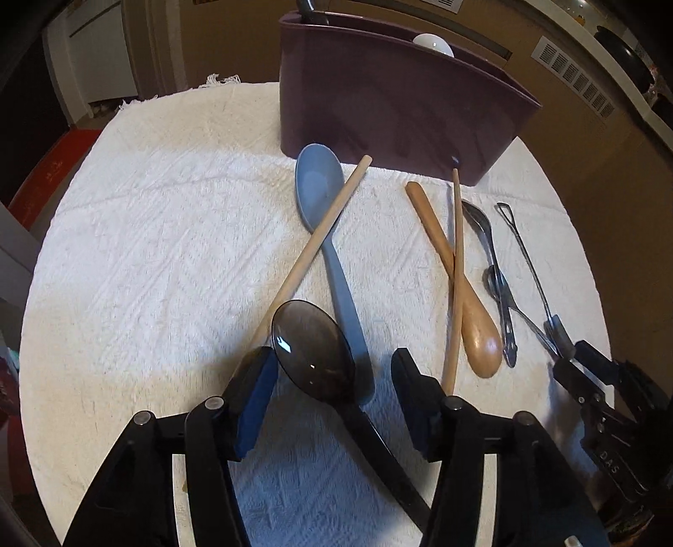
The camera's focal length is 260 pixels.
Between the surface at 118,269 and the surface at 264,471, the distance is 0.147 m.
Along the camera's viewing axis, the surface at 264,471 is 0.100 m out.
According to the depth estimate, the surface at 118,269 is 0.123 m from the camera.
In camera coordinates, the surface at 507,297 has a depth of 0.160 m.
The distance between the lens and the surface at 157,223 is 0.139 m.
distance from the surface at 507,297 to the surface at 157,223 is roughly 0.251 m
